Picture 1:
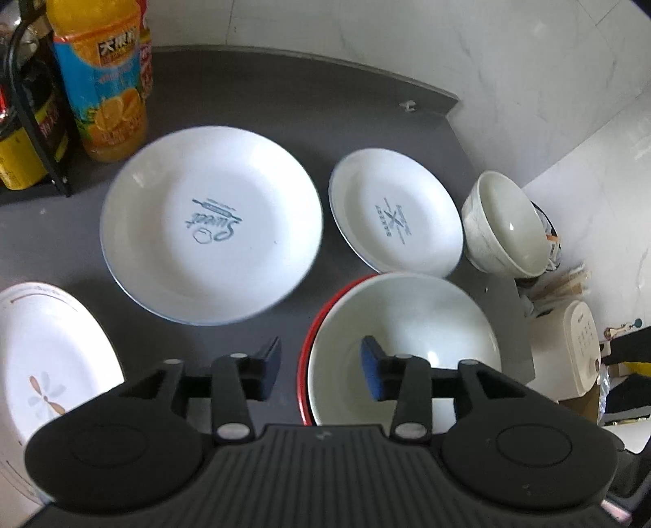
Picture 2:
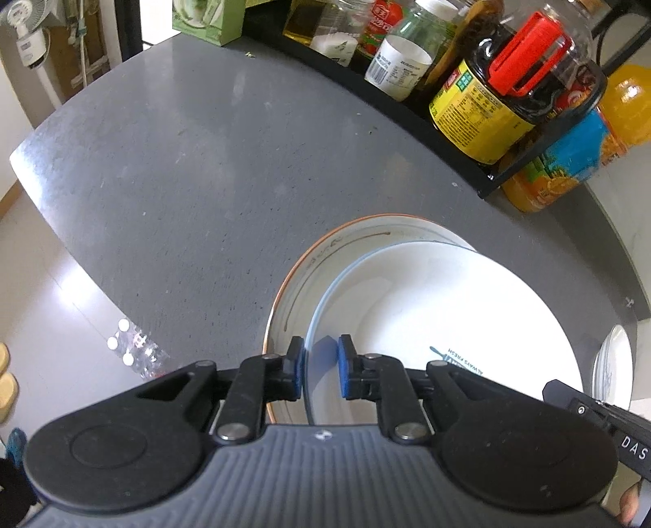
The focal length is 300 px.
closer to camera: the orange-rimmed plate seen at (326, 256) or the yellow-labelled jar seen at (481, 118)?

the orange-rimmed plate

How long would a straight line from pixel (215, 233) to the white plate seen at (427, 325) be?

15.7cm

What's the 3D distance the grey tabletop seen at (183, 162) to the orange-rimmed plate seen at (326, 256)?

13.7cm

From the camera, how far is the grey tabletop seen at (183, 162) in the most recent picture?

20.8cm

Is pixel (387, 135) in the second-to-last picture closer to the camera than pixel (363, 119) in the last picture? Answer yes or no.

no

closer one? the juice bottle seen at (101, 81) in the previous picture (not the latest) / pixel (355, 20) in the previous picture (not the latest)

the juice bottle seen at (101, 81) in the previous picture (not the latest)

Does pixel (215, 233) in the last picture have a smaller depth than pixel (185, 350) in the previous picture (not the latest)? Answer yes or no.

yes

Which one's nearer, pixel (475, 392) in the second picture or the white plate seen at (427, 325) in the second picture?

pixel (475, 392) in the second picture

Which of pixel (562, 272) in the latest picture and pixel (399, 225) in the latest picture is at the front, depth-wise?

pixel (399, 225) in the latest picture

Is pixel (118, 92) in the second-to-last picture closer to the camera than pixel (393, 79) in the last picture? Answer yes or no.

yes

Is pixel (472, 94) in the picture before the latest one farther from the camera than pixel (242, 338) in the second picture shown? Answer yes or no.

yes

